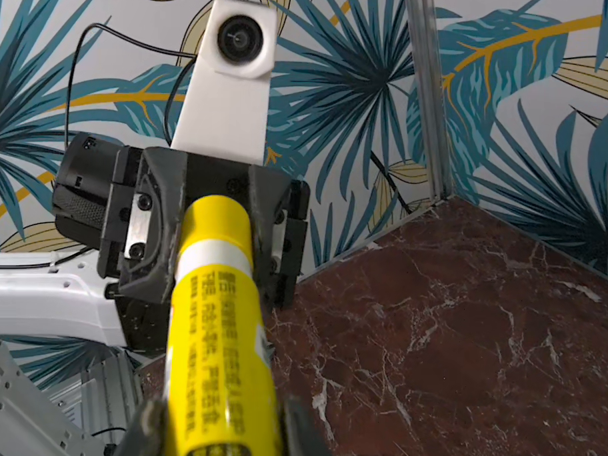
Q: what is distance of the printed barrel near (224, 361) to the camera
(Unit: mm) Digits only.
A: 91
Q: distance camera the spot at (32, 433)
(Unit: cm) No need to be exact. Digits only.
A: 42
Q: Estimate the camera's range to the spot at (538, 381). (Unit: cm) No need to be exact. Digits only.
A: 68
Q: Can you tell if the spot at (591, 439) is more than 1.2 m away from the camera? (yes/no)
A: no
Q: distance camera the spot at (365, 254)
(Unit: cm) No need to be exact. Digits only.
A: 92
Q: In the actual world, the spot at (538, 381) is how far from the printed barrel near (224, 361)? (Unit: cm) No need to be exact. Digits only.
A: 68
